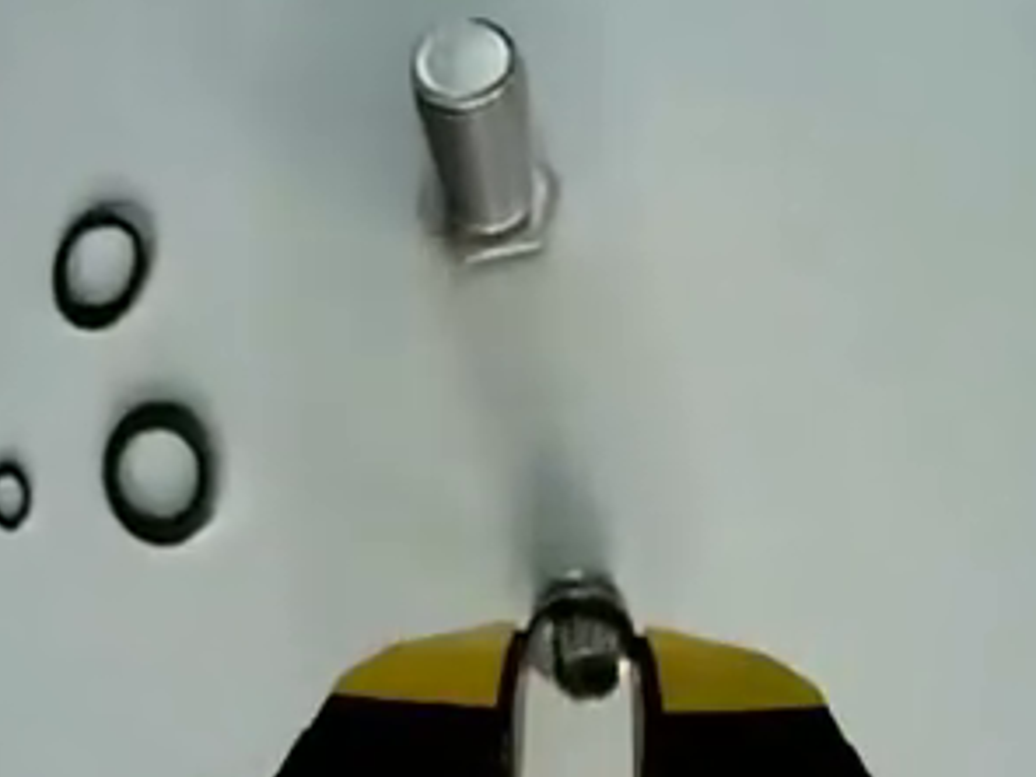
will need to grip the large silver bolt near <495, 194>, how wide is it
Answer:
1.9 cm
